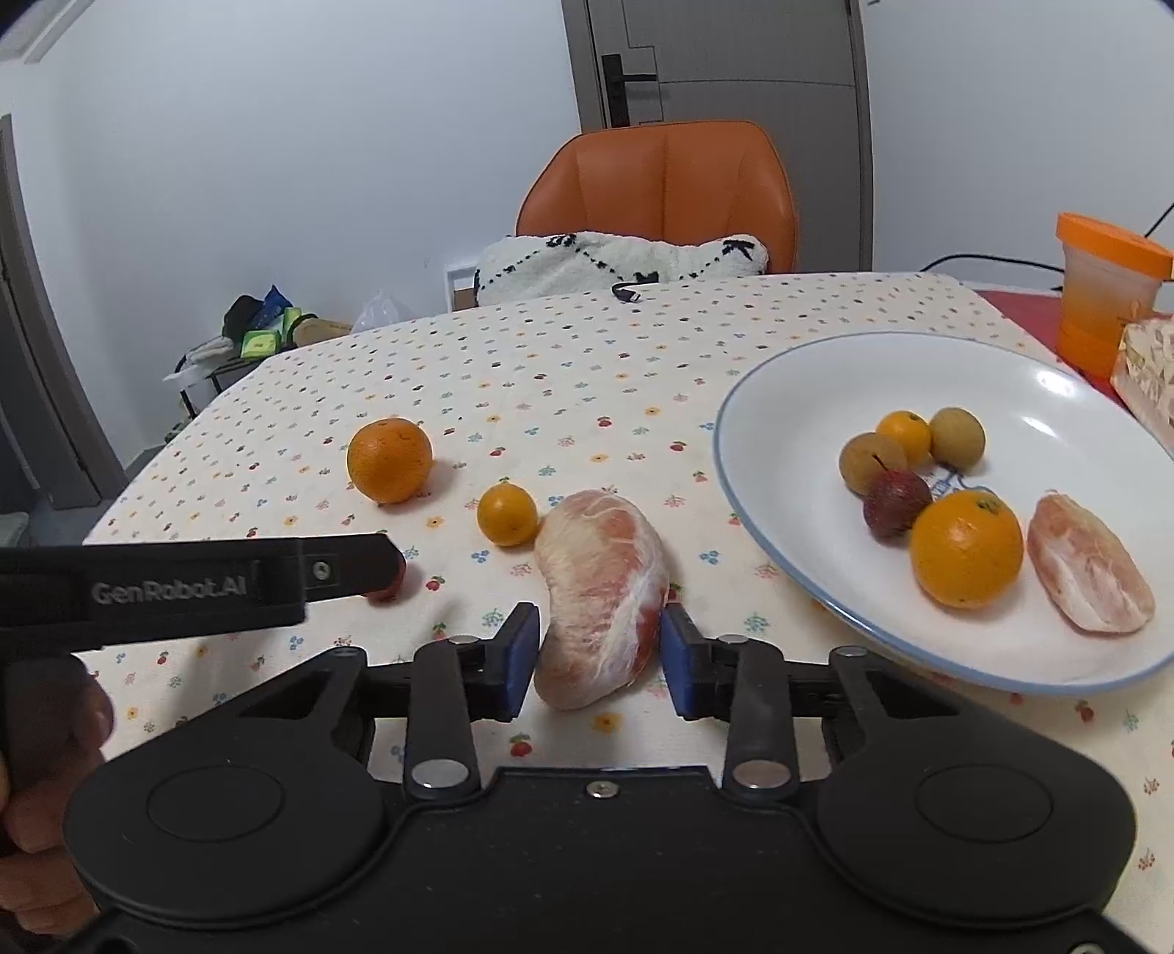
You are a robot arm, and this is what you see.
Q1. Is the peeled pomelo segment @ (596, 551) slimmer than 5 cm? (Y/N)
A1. Y

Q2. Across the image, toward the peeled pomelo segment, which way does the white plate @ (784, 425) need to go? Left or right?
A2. left

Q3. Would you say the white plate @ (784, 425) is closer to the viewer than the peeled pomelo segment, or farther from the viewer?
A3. farther

